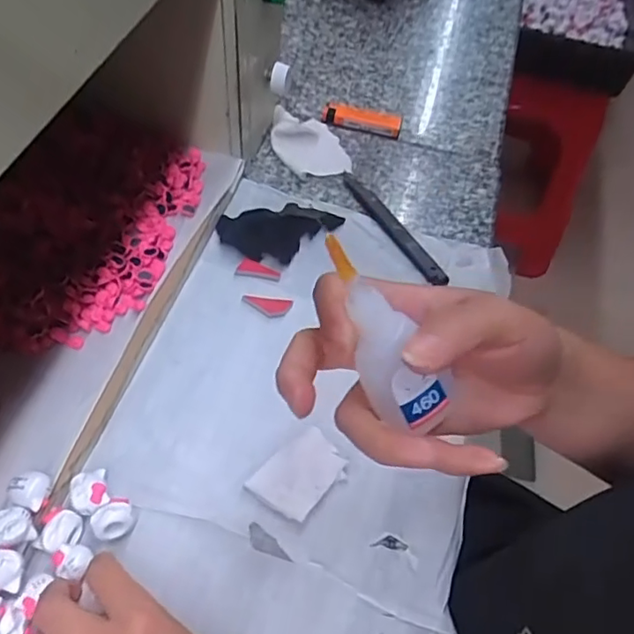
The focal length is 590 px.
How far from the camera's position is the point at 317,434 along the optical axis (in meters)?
0.396

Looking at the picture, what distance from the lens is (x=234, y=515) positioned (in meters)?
0.361

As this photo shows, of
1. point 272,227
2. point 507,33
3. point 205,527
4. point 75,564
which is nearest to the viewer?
point 75,564

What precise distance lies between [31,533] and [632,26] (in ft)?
4.963

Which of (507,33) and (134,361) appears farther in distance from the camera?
(507,33)

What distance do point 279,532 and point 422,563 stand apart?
0.293ft

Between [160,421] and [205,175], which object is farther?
[205,175]

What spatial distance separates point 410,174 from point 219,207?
0.192m

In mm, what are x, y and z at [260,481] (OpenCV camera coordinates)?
(-36, 105, 374)

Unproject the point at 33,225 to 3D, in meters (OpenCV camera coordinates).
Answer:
(-0.216, -0.070, 0.440)

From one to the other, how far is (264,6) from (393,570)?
0.419 metres

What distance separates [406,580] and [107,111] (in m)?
0.429

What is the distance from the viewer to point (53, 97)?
47.7 cm

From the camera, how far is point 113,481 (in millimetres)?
365

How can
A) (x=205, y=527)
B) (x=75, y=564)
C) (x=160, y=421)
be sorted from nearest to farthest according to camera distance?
(x=75, y=564)
(x=205, y=527)
(x=160, y=421)

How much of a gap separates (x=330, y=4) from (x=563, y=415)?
64.9 centimetres

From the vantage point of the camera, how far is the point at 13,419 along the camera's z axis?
0.372 meters

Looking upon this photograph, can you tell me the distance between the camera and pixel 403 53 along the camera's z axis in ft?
2.305

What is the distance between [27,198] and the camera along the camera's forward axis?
1.473ft

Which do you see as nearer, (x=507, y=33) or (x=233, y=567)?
(x=233, y=567)

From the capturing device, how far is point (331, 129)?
0.594 metres

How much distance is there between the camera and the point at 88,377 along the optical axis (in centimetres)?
39.6

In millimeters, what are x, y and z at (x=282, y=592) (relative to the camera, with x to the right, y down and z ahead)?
(-20, 161, 340)
